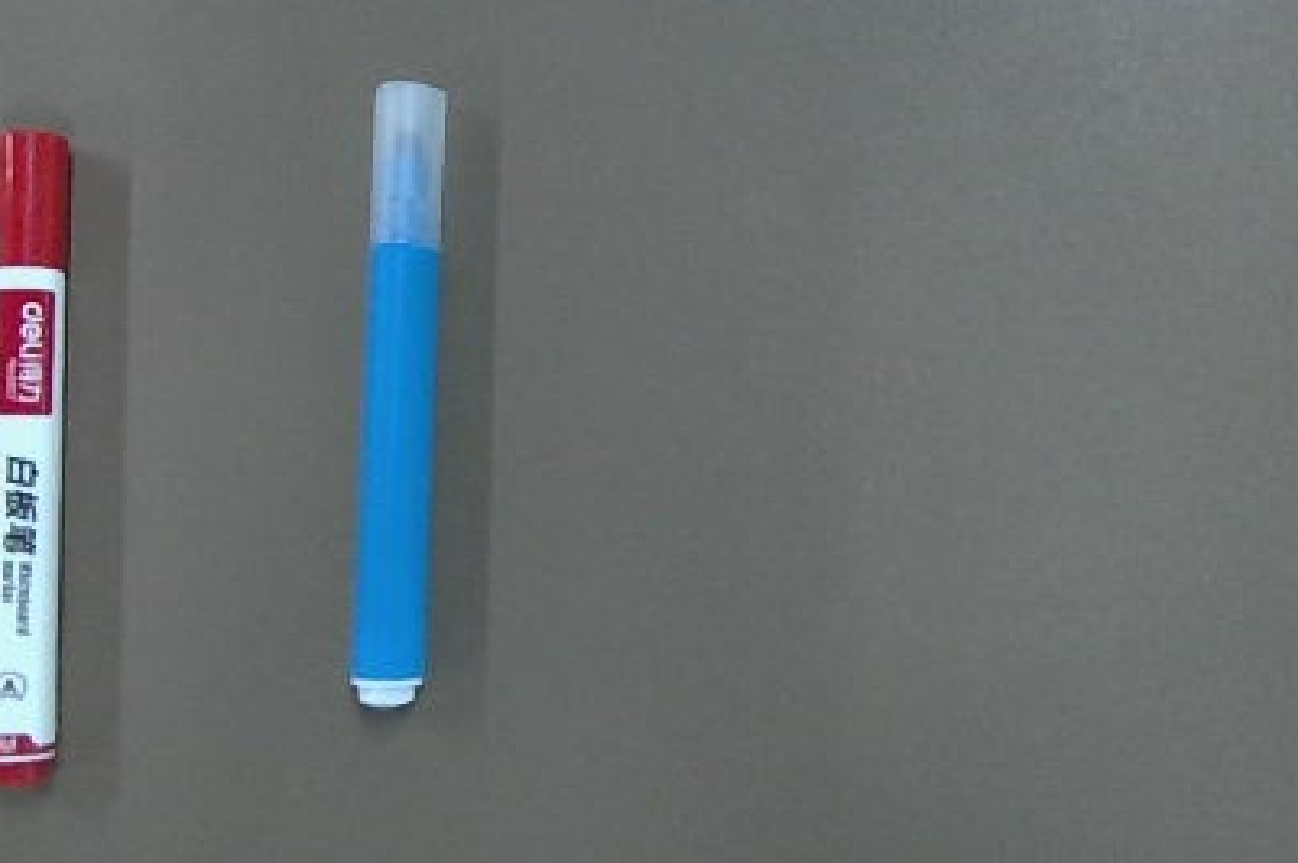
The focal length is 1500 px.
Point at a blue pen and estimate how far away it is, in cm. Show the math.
Pixel: (397, 400)
Endpoints: (388, 709), (410, 83)
Size in the image = sqrt((410 - 388)^2 + (709 - 83)^2) = 626 px
True size ≈ 13.4 cm
Distance = focal length * true size / size in the image = 1500 * 13.4 / 626 = 32.1 cm
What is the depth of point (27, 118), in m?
0.348
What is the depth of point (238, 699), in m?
0.331
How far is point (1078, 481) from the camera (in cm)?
31.0
